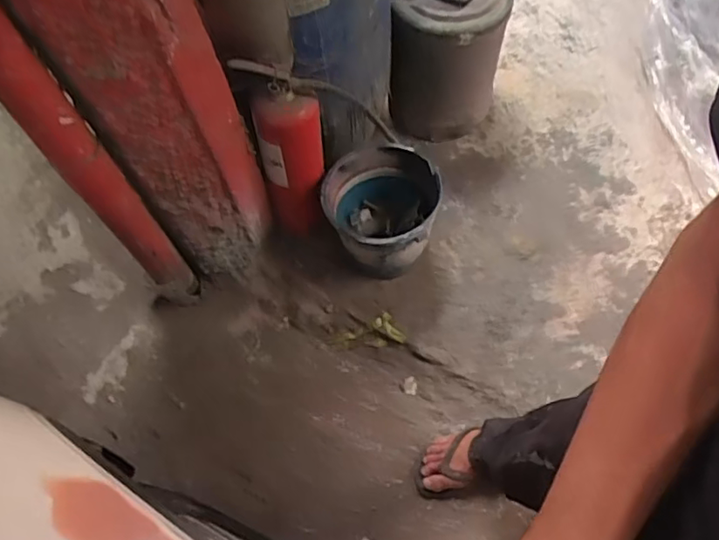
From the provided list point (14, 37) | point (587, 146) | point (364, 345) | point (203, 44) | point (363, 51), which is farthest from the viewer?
point (587, 146)

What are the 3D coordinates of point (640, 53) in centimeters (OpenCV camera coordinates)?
(72.4, -55.7, 145.0)

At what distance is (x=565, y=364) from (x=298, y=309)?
624 millimetres

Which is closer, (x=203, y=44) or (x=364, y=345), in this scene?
(x=203, y=44)

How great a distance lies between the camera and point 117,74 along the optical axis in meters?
0.842

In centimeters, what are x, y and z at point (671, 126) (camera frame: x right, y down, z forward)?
(79.0, -36.2, 142.3)

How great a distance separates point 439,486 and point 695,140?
1044 mm

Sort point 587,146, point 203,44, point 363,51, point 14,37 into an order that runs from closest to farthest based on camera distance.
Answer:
point 14,37
point 203,44
point 363,51
point 587,146

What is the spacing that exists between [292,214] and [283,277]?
0.493ft

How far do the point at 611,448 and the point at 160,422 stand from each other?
1.087 meters

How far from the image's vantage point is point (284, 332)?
53.72 inches

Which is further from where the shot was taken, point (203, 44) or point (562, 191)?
point (562, 191)

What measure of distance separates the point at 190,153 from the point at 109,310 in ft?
1.755

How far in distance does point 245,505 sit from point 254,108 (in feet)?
2.575

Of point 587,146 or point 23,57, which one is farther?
point 587,146

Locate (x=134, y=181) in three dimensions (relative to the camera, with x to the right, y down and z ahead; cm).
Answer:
(-38.7, -15.4, 104.3)

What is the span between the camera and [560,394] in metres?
1.275

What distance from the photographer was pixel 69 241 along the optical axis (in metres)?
1.439

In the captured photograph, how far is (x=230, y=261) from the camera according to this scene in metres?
1.359

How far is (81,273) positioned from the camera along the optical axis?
4.561 ft

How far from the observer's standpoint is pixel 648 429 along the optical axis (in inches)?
13.73

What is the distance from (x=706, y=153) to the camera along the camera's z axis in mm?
1398

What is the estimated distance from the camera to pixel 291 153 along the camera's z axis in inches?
46.80
